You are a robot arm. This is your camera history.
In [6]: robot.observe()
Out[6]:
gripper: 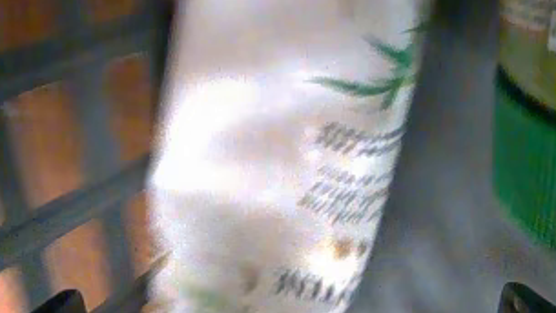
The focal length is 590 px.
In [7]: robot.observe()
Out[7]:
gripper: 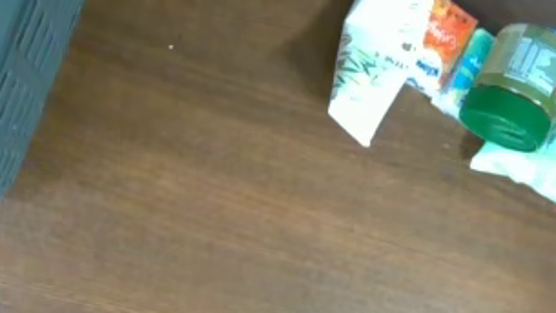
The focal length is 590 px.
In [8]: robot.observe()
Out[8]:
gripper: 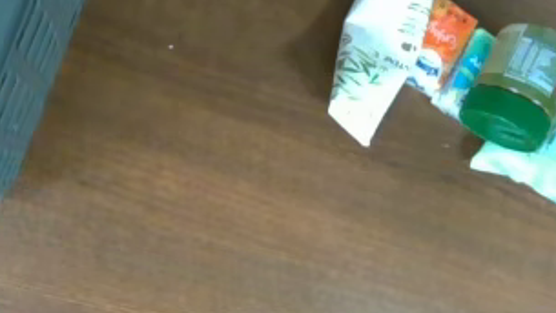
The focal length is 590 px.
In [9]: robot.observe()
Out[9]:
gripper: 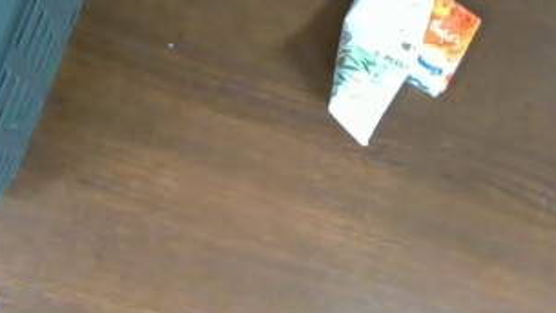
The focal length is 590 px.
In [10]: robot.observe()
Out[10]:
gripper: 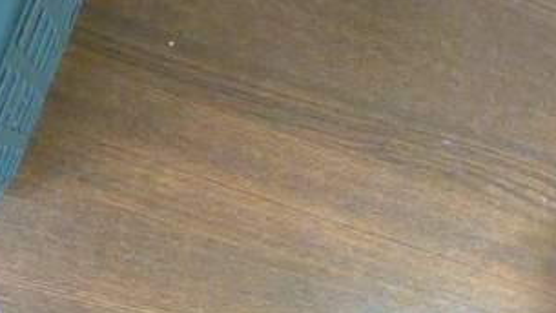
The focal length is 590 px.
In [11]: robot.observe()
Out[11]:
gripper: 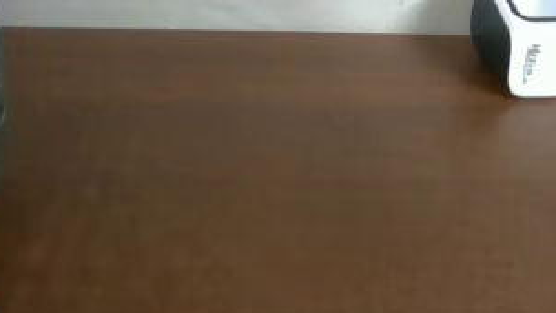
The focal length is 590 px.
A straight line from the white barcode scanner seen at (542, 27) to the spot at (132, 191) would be 357 millimeters long.
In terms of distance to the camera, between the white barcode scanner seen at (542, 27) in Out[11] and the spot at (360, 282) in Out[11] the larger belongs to the white barcode scanner seen at (542, 27) in Out[11].
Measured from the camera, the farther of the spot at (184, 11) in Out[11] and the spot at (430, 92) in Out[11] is the spot at (184, 11) in Out[11].
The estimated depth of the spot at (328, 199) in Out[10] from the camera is 492 millimeters.
